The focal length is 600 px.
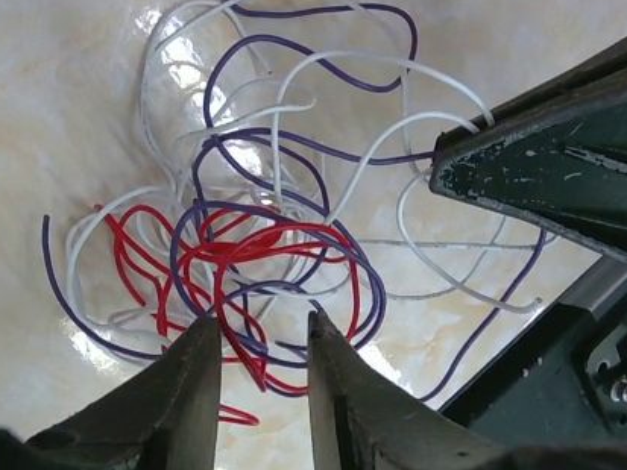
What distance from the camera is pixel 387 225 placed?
25.0 cm

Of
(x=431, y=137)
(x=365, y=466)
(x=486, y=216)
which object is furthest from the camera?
(x=486, y=216)

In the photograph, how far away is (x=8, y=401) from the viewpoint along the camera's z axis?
0.188 meters

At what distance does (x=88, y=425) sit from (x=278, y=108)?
0.158 m

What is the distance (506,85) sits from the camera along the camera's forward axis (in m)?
0.266

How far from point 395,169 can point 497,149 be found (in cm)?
8.6

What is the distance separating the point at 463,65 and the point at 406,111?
34 mm

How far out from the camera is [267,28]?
21.0 cm

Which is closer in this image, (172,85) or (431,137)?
(172,85)

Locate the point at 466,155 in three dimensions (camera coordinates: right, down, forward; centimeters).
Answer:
(4.1, -2.2, 16.7)

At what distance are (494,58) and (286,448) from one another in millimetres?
187

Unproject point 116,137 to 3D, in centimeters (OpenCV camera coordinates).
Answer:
(-6.5, -3.2, 19.1)

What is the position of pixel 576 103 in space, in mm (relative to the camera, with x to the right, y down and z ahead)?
(63, -32, 150)

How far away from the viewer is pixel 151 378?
9.9cm

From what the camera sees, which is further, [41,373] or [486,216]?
[486,216]

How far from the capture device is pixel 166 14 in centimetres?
19.2

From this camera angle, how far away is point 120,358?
20.5 cm

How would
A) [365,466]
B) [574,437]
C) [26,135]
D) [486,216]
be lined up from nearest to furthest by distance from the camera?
[365,466] < [26,135] < [486,216] < [574,437]

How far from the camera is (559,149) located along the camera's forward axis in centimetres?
15.6

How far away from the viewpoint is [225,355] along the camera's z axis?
0.224 meters

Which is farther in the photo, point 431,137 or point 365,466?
point 431,137

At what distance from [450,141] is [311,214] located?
7.0cm

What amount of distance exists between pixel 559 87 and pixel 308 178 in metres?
0.096
